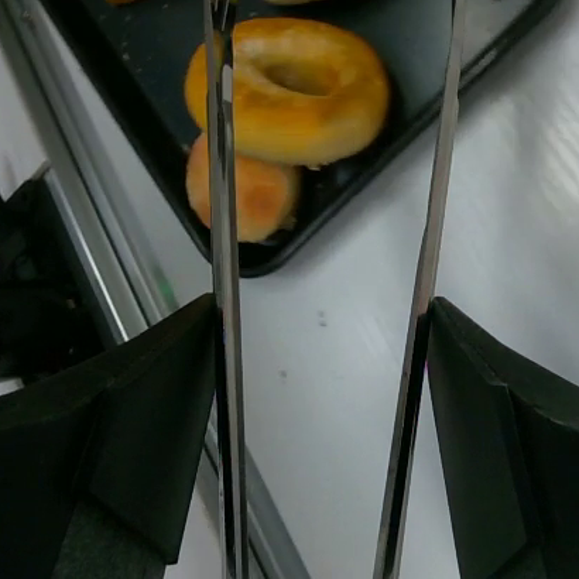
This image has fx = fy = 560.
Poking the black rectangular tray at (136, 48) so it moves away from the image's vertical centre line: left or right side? right
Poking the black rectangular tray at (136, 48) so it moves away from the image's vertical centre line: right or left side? right
